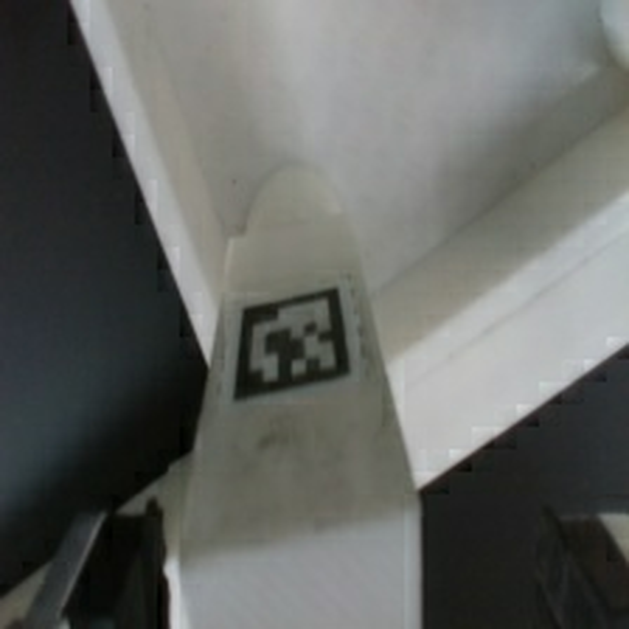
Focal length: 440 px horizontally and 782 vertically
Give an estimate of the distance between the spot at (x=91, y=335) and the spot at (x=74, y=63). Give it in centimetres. Approx. 4.9 cm.
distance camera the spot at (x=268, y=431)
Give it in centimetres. Approx. 6.8 cm.
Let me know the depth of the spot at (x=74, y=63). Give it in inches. Approx. 5.0 in.
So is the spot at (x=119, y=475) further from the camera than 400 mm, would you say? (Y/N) N.
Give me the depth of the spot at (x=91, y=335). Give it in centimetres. Approx. 14.7 cm.
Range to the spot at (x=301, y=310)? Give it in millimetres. Approx. 88 mm.
